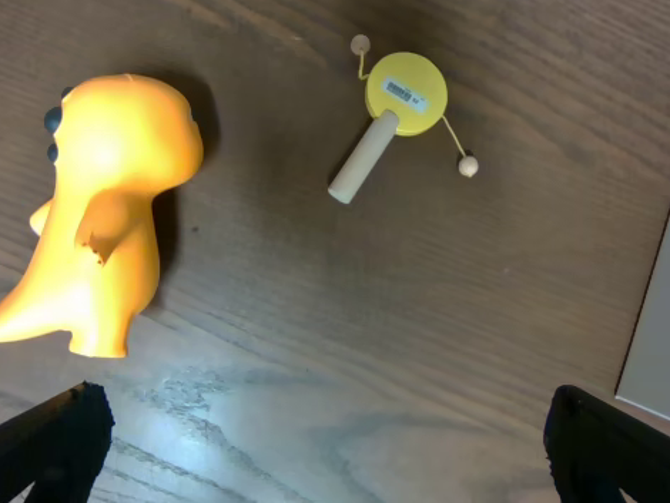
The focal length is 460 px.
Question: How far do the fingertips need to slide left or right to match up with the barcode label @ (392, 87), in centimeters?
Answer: right: 4.2

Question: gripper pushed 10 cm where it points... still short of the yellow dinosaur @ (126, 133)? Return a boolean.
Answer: True

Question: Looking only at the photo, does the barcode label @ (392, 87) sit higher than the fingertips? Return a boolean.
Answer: True

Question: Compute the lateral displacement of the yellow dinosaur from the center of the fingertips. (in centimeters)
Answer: left: 9.0

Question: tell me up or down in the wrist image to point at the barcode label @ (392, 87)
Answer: up

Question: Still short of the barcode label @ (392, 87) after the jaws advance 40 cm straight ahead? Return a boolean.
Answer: False

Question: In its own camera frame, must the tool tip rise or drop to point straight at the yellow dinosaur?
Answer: up

